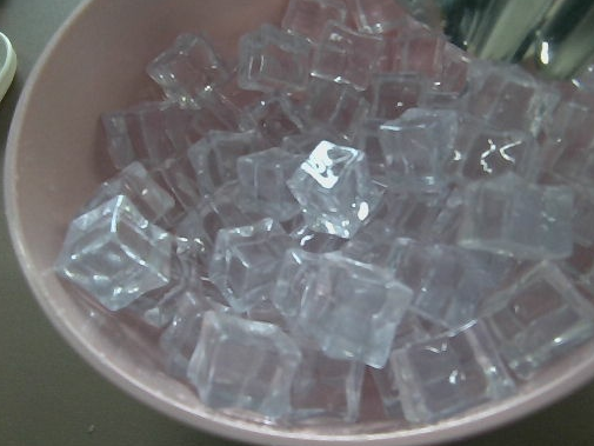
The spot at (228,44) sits 8.7 inches from the camera.
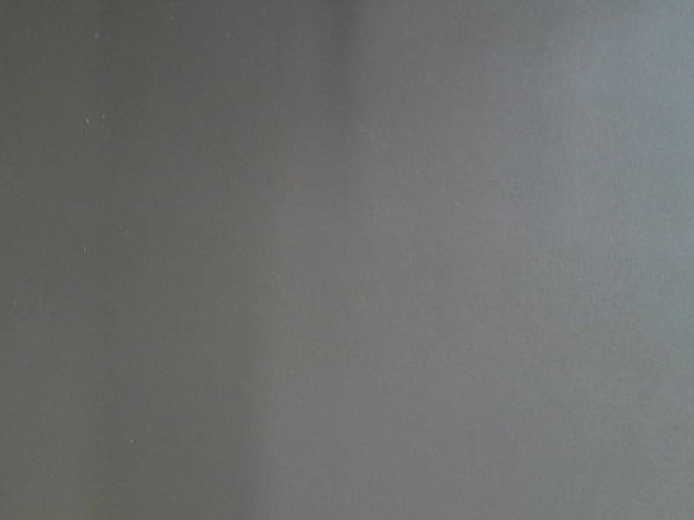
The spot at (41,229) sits 13.7 inches from the camera.
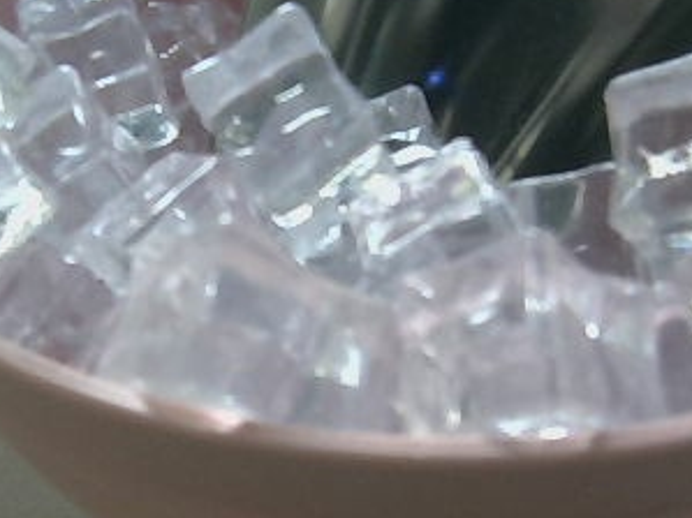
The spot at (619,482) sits 4.4 inches from the camera.
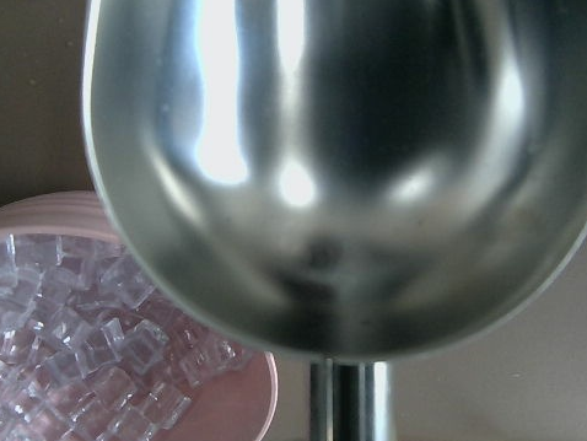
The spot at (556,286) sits 15.2 inches from the camera.
